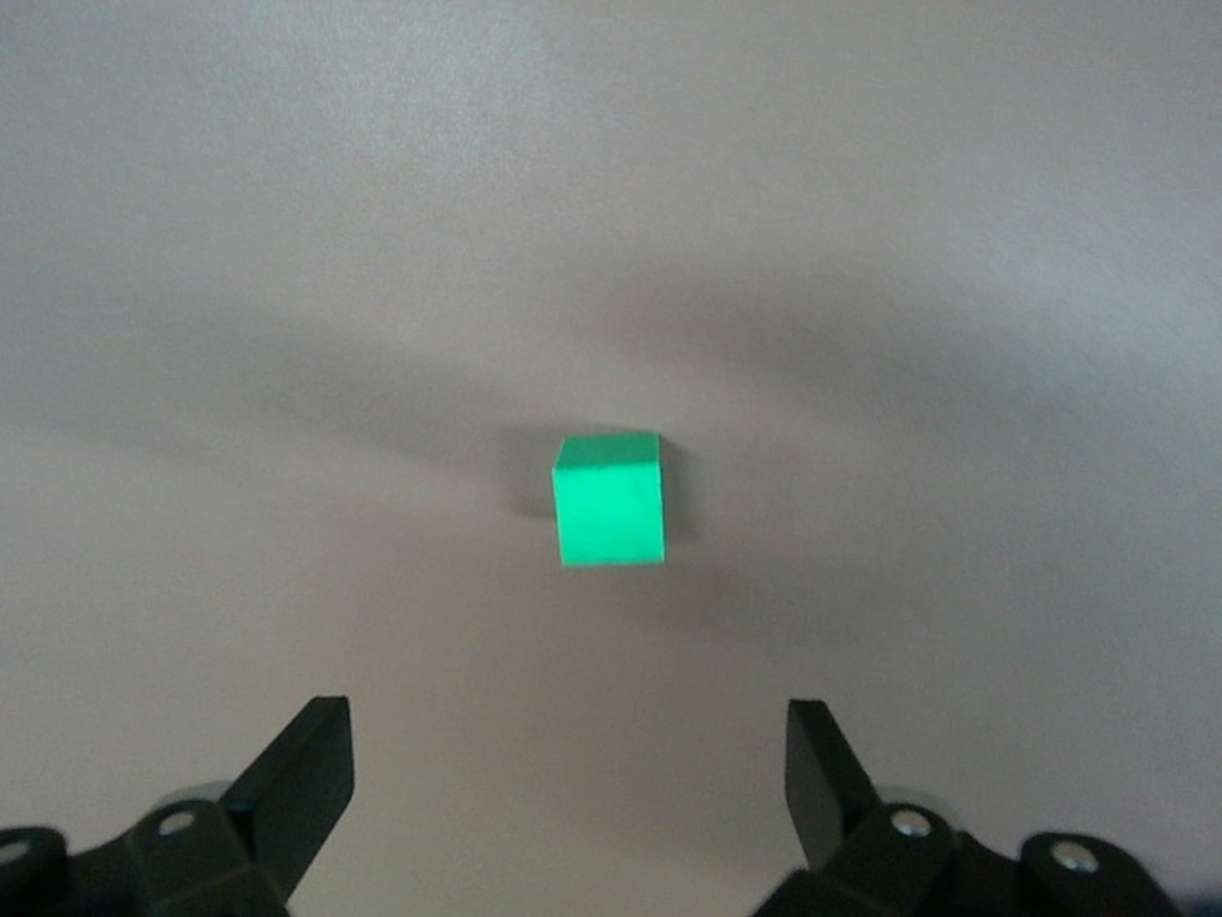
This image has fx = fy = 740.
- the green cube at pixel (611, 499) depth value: 9 in.
